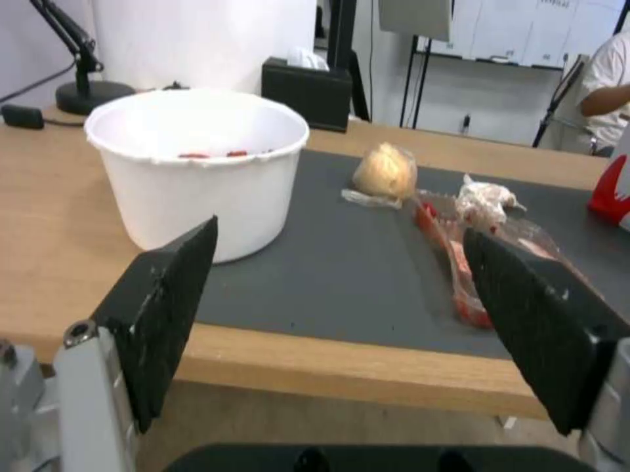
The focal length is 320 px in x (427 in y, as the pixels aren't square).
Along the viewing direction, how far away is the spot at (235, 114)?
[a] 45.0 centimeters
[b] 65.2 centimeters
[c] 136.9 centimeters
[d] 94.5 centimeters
a
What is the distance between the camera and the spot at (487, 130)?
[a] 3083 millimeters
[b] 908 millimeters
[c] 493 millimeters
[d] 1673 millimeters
a
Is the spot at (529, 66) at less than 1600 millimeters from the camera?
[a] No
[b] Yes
a
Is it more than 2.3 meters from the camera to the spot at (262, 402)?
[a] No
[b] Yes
a
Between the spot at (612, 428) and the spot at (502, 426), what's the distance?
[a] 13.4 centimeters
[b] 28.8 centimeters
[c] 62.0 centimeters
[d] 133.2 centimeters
d
